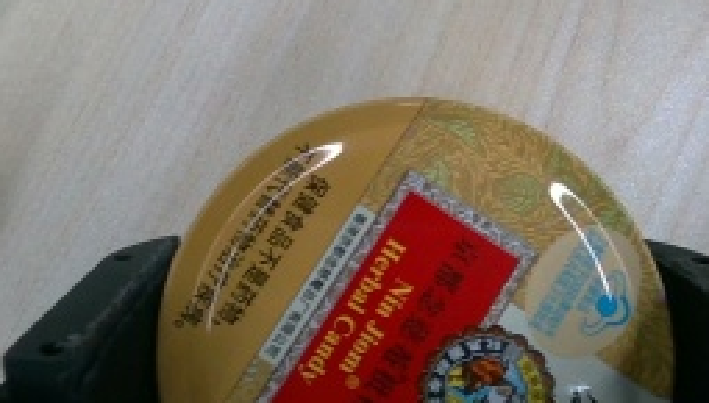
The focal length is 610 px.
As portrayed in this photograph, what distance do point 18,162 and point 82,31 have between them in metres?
0.03

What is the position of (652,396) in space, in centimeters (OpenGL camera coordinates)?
(3.5, -2.3, -7.0)

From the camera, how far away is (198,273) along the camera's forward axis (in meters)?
0.07

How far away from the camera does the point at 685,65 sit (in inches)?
4.53

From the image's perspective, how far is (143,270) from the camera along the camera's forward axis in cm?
7.9

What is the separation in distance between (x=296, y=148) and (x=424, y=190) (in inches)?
0.69

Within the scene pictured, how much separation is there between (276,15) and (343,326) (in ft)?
0.21

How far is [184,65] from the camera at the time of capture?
113 mm

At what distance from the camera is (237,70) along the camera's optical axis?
113 mm

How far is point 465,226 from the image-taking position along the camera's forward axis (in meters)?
0.07

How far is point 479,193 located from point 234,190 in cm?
3.0

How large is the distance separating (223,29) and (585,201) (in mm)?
74

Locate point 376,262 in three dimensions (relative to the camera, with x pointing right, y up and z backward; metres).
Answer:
(0.003, -0.008, -0.078)

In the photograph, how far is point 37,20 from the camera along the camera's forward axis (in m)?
0.11

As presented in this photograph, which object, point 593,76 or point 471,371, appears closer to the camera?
point 471,371

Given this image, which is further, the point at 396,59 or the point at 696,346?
the point at 396,59

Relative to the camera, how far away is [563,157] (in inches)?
2.92

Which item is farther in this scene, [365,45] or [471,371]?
[365,45]

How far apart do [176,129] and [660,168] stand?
0.09 metres

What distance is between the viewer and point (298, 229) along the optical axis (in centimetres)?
8.2

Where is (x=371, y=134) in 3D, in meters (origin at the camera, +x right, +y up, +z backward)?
(0.002, 0.009, -0.079)
